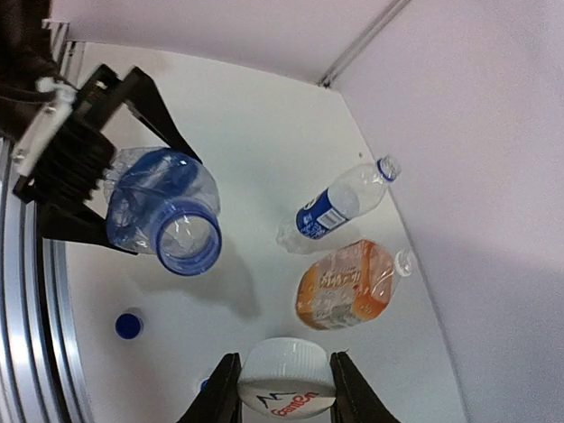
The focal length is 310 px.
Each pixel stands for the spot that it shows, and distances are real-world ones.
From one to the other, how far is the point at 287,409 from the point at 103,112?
178 mm

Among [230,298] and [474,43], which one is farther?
[474,43]

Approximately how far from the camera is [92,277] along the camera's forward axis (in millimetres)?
318

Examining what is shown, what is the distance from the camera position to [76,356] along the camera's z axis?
267 mm

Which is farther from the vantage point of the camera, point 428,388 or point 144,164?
point 428,388

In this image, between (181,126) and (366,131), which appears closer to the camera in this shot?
(181,126)

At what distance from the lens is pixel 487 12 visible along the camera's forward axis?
18.71 inches

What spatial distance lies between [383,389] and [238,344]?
0.29 metres

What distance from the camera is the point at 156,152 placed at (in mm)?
191

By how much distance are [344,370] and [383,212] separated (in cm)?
66.3

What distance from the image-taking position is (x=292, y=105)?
70.3cm

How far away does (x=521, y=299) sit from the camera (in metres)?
0.48

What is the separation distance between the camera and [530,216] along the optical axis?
1.539 feet

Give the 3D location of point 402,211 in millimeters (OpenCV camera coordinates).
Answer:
(300, 0, 726)

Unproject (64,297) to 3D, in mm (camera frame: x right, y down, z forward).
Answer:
(-254, 101, 289)

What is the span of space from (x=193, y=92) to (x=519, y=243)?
28.02 inches

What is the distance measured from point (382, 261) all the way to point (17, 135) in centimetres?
39.3

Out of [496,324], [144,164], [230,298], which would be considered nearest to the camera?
[144,164]

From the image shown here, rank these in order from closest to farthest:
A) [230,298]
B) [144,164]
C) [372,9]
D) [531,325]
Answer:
1. [144,164]
2. [230,298]
3. [531,325]
4. [372,9]

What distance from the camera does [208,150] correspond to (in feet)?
1.66

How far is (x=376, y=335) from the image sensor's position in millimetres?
518

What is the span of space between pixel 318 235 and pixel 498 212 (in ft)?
1.32

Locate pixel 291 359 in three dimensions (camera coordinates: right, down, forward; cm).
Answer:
(0.3, 4.2, 8.0)
